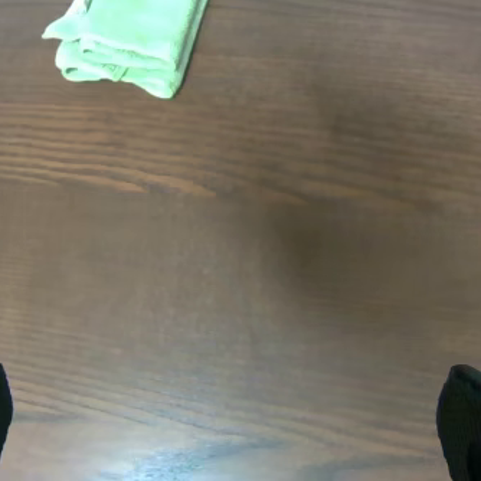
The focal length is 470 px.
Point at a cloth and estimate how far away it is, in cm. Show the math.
Position in the image: (127, 26)
Opposite edges: (69, 8), (196, 32)
Size in the image = √((196 − 69)² + (32 − 8)²) = 129 px
True size ≈ 12.3 cm
Depth = focal length × true size / size in the image = 470 × 12.3 / 129 = 44.8 cm
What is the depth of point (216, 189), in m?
0.394
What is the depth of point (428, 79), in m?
0.414
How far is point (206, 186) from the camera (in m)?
0.396
